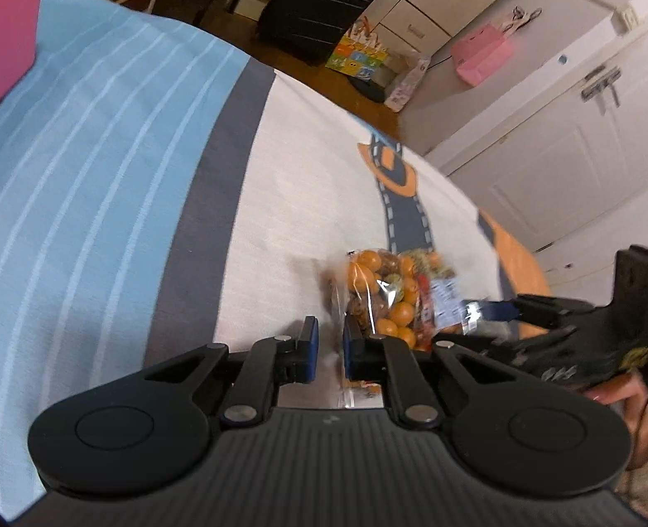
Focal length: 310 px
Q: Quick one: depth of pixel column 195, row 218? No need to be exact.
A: about 165 mm
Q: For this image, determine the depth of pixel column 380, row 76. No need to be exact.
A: about 1399 mm
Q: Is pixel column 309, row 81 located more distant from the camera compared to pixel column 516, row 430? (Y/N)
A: Y
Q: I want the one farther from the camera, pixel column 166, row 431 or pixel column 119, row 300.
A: pixel column 119, row 300
